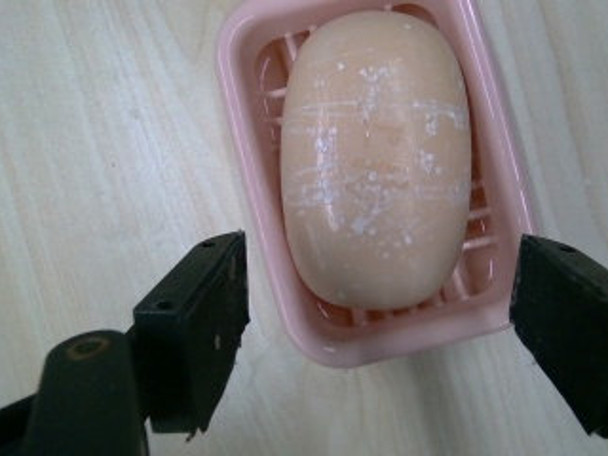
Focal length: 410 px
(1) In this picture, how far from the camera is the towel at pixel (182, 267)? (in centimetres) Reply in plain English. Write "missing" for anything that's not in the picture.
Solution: missing
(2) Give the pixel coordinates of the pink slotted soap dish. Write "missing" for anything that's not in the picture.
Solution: (246, 65)
